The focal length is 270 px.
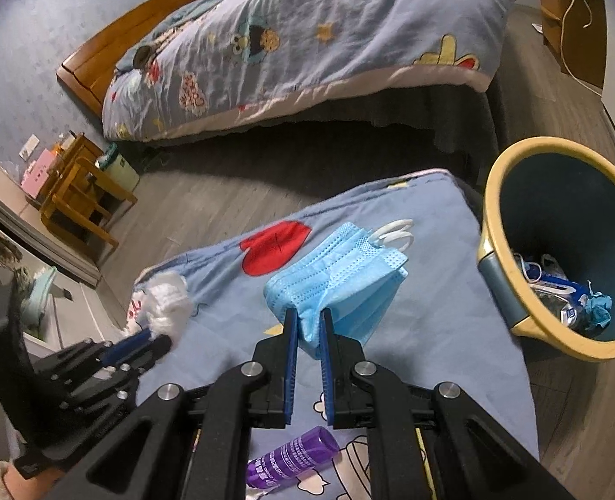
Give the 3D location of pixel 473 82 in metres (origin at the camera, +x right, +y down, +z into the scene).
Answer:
(0.181, -0.183, 0.208)

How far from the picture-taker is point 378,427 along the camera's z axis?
5.3cm

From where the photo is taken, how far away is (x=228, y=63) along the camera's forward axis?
521 millimetres

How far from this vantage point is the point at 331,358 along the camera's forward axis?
0.280ft

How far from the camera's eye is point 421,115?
16.39 inches

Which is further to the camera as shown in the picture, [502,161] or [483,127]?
[483,127]

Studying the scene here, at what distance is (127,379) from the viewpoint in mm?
139

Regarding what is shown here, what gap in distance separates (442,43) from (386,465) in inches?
13.48

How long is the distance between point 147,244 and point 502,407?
1.104 m

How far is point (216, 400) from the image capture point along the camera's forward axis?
0.062m

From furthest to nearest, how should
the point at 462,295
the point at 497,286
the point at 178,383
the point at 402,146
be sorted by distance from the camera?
the point at 402,146 → the point at 178,383 → the point at 462,295 → the point at 497,286

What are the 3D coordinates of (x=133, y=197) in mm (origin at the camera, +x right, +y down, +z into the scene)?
(-908, -275, 1167)

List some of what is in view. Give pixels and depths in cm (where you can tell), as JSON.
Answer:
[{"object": "waste bin", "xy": [503, 195]}, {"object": "bottle", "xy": [293, 455], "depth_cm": 17.0}]

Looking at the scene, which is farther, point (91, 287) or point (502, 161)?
point (91, 287)

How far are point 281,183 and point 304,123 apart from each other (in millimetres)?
277

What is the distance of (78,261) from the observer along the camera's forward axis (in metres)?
0.904

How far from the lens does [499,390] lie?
0.153 metres

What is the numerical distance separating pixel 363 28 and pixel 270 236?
33.5 cm
